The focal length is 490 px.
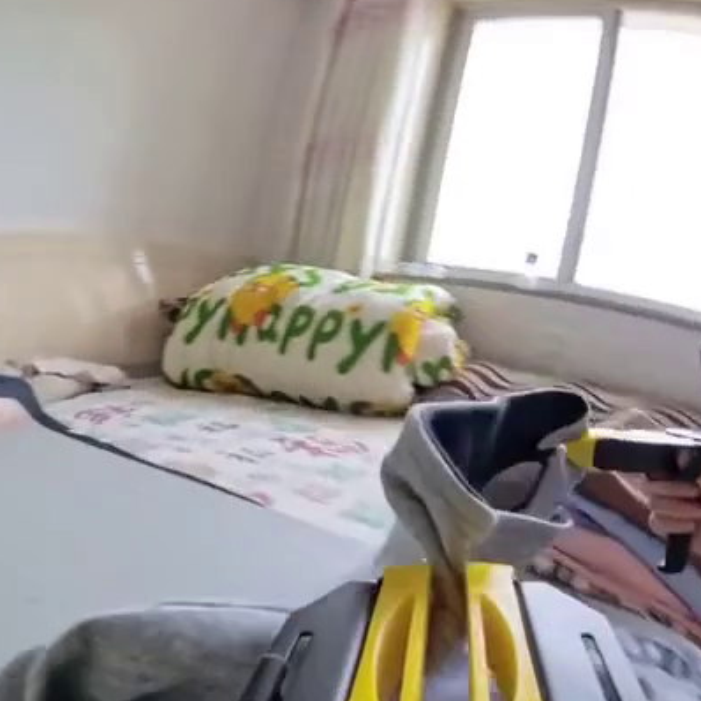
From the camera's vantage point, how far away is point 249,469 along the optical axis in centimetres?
91.5

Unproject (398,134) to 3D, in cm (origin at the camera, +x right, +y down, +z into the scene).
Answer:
(18.0, -99.7, 226.4)

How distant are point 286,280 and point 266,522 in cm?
128.0

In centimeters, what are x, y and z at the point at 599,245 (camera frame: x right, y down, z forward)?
(96.3, -48.6, 190.2)

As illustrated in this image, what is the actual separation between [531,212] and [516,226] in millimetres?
86

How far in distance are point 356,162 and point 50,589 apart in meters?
2.12

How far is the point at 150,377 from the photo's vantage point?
6.619ft

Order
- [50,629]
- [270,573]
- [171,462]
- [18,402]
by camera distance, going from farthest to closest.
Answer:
[18,402] → [171,462] → [270,573] → [50,629]

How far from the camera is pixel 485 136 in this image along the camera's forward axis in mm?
2254

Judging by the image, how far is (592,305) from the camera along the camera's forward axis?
174.4cm

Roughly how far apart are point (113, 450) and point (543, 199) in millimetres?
1868

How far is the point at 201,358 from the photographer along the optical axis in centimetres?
179.5

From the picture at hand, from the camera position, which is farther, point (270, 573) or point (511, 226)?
point (511, 226)

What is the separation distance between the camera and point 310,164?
239.3 cm

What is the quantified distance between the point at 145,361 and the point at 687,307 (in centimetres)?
219.7

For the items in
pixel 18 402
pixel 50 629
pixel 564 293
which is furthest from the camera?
pixel 564 293

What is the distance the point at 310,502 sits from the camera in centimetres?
76.1

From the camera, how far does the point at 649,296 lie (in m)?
1.75

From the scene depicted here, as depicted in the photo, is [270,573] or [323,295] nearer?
[270,573]

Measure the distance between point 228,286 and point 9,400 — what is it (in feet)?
2.78

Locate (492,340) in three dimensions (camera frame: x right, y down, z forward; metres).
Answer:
(0.540, -0.054, 1.918)

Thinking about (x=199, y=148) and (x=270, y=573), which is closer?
(x=270, y=573)

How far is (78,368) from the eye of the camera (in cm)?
162.1
